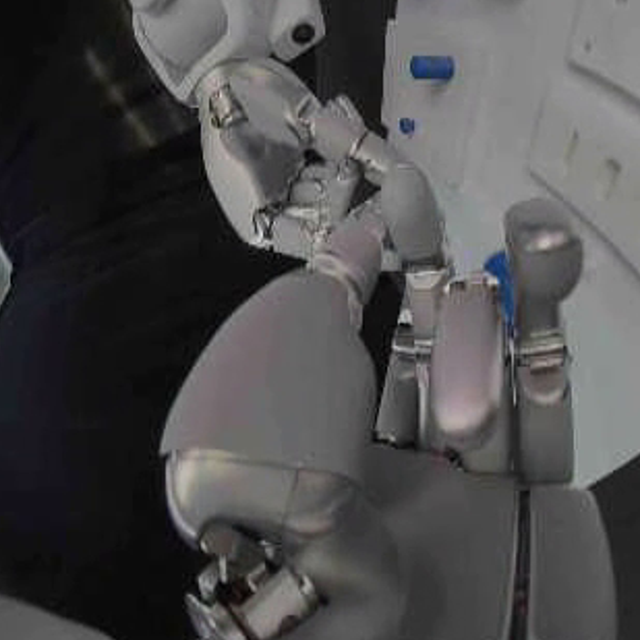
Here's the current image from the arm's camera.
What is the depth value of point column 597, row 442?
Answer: Approx. 14.4 cm
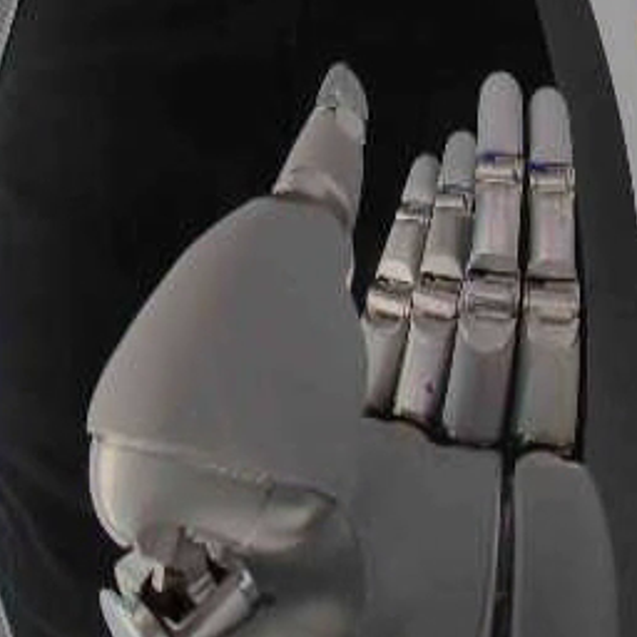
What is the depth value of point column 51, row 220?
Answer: Approx. 84.1 cm
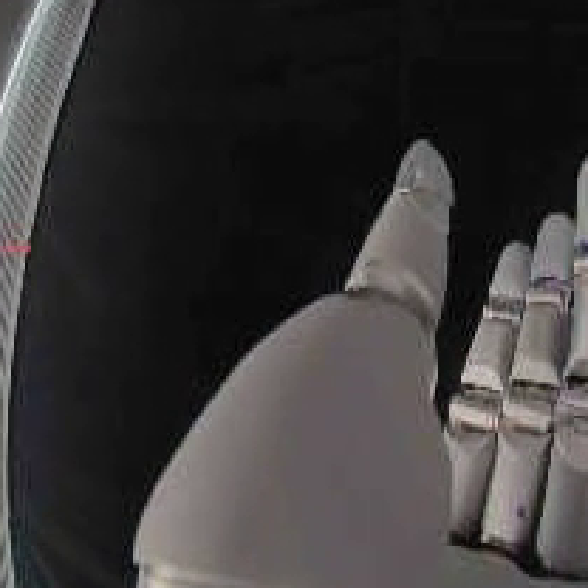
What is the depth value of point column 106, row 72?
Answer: Approx. 138.6 cm
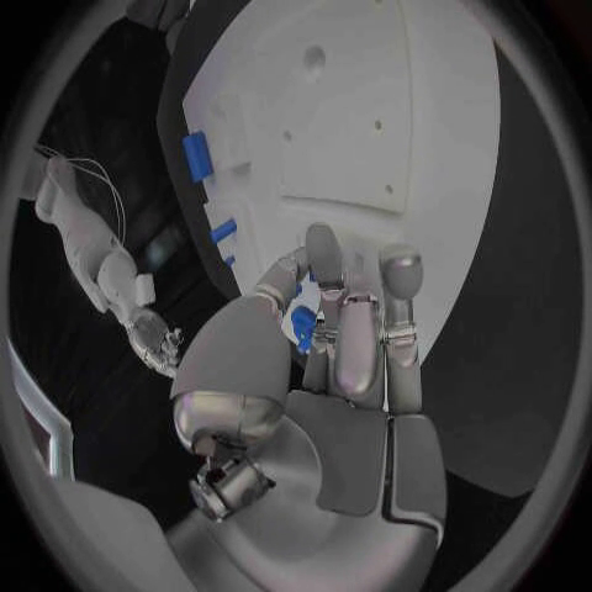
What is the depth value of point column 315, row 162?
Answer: Approx. 11.0 cm
